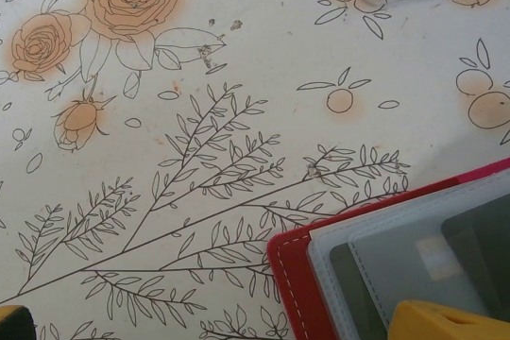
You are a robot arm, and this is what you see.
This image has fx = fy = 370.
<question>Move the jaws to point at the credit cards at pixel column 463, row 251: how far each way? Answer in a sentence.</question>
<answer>Getting the TCP in line with the credit cards at pixel column 463, row 251 takes 2.6 in to the right and 0.6 in up.</answer>
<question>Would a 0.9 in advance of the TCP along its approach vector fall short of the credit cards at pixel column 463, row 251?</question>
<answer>Nope</answer>
